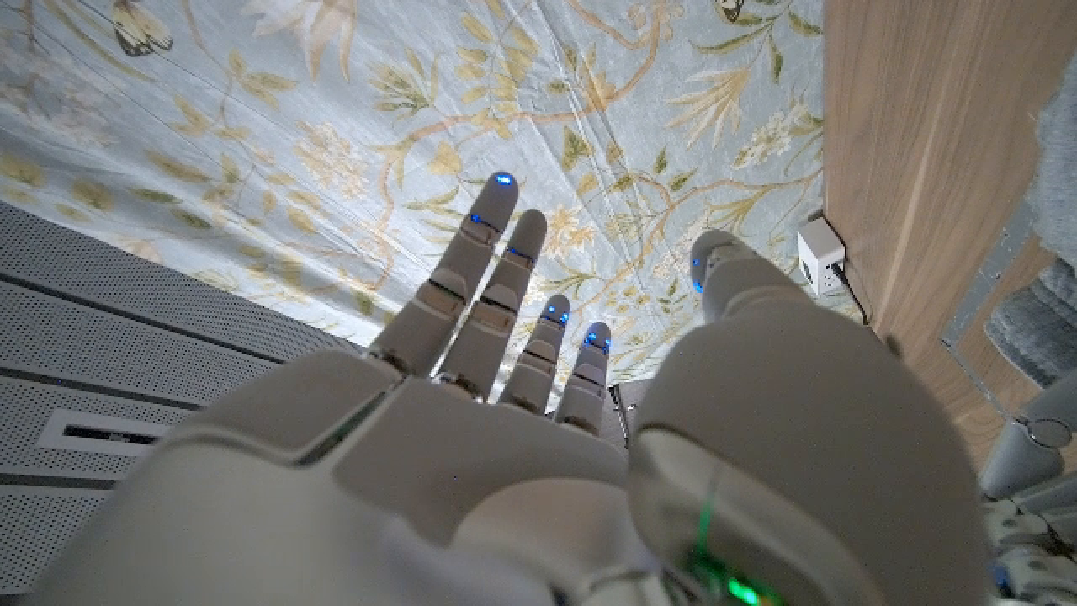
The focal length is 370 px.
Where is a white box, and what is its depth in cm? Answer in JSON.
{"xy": [820, 258], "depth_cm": 65.2}
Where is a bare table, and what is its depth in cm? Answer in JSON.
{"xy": [943, 154], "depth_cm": 33.1}
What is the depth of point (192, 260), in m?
0.508
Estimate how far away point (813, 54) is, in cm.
43.9
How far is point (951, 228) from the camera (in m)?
0.364
